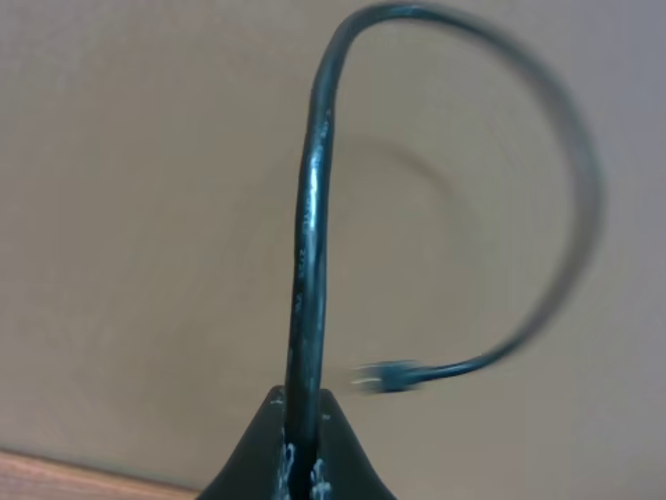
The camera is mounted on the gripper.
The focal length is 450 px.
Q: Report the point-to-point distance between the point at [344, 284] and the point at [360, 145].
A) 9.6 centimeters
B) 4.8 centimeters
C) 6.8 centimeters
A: A
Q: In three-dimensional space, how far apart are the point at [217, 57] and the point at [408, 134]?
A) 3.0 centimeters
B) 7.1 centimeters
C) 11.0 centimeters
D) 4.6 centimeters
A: C
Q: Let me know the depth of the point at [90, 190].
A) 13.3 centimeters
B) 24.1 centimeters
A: B
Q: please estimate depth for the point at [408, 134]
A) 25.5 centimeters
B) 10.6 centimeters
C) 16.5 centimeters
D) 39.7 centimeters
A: A
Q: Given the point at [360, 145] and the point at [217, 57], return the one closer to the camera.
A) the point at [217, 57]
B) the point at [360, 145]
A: A
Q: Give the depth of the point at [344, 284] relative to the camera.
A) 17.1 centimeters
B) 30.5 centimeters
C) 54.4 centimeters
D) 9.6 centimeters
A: B
